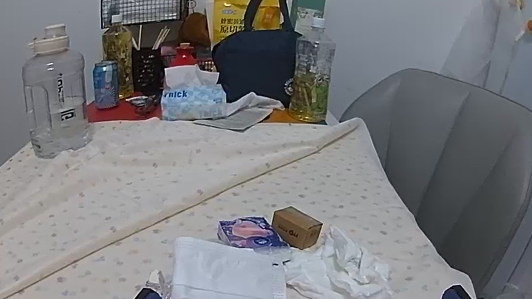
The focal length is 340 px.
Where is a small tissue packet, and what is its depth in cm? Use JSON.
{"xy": [250, 233], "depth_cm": 35.0}
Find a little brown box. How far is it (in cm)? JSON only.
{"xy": [298, 228], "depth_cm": 35.8}
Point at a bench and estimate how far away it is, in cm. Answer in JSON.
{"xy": [21, 228], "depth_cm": 32.3}
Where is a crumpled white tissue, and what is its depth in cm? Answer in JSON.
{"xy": [351, 273], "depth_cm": 31.9}
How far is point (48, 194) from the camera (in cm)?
36.8
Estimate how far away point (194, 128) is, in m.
0.639
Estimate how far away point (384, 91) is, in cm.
77.7
